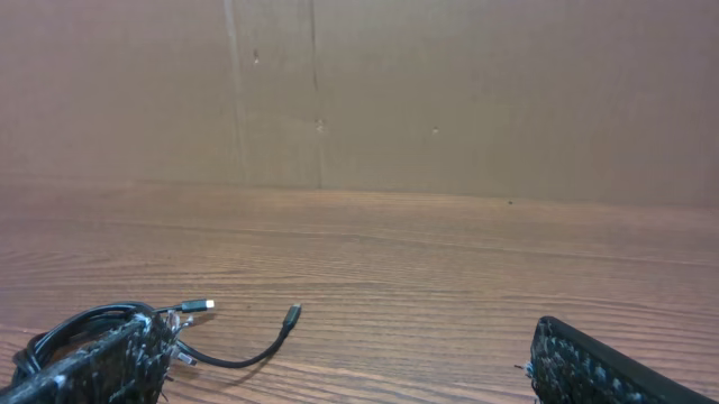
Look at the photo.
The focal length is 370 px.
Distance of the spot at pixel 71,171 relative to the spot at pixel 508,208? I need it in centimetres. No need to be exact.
Around 84 centimetres.
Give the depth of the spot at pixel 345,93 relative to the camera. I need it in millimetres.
That's 588 millimetres.
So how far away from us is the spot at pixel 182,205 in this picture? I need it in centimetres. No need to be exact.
Looks like 61 centimetres.
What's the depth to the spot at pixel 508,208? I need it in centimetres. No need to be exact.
Roughly 57 centimetres.
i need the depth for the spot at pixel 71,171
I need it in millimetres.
Around 742 millimetres.
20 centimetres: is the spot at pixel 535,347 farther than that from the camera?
no
